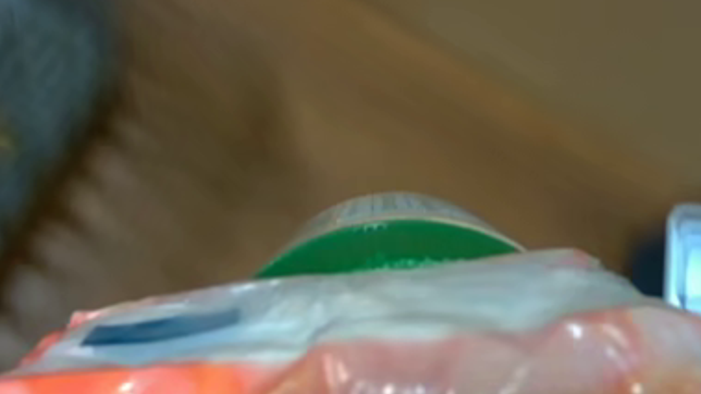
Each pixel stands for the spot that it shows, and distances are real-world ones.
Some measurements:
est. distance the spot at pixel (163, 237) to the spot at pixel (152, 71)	5.9 in
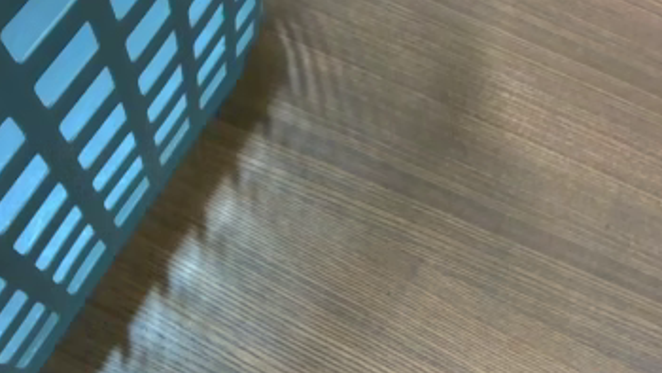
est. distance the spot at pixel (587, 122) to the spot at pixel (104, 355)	12.4 in
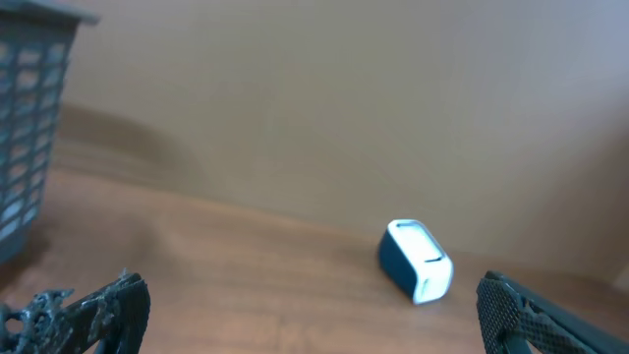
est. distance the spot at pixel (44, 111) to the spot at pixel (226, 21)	12.3 in
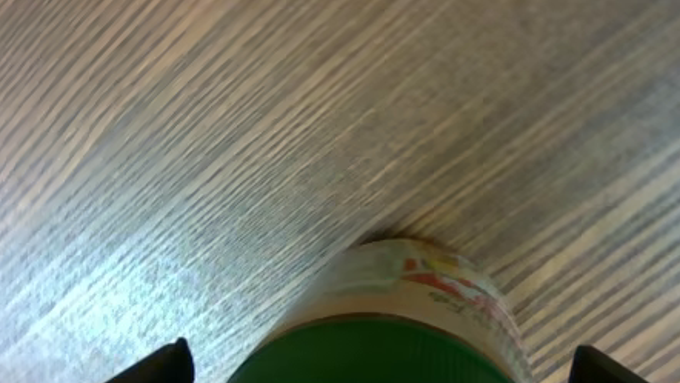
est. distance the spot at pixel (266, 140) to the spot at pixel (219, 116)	0.7 in
